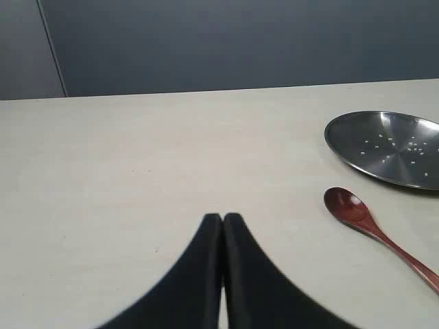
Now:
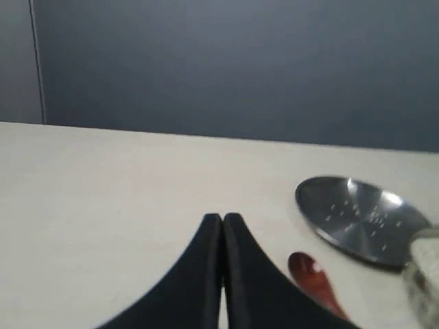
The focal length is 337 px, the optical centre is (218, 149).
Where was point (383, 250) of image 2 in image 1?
[424, 177]
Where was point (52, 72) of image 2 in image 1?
[64, 46]
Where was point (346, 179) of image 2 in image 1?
[377, 113]
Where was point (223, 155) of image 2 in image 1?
[245, 106]
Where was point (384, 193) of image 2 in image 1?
[421, 122]
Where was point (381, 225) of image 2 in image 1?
[421, 154]
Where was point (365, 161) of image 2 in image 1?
[397, 93]
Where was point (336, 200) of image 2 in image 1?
[369, 134]
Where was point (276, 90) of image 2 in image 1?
[294, 32]
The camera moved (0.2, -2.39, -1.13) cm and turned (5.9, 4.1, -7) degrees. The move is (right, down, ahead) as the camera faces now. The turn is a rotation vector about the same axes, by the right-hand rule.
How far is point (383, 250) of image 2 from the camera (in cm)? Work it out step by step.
In image 1: (424, 177)
Lens distortion: small
Corrected for the turn = (424, 177) rotated by (-5.9, -4.1, 7) degrees = (389, 234)
Disparity in y = 234 - 250 = -16 px
Pixels from centre = 234 - 149 = 85 px
Depth = (focal length × move down - pixels from centre × move ahead) / disparity = (337 × (-2.39) - 85 × (-1.13)) / (-16) = (-805.43 - (-96.05)) / (-16) = -709.38 / (-16) = 44.3 cm
